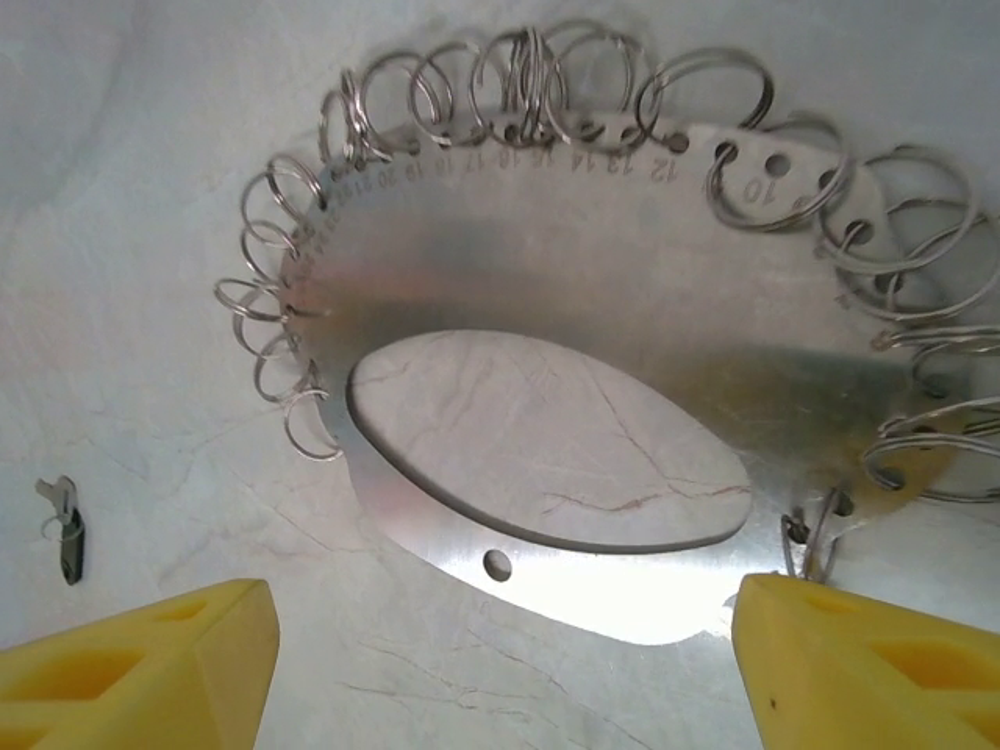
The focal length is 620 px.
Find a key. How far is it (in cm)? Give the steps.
Location: (66, 536)
Opposite edges: (54, 483), (78, 582)
Apparent size = sqrt((78 - 54)**2 + (582 - 483)**2) = 102 px
True size ~ 5.6 cm
Distance from the camera = focal length * true size / apparent size = 620 * 5.6 / 102 = 34.0 cm
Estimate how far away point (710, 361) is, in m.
0.125
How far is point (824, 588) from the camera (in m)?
0.083
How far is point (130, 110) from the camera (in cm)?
23.7
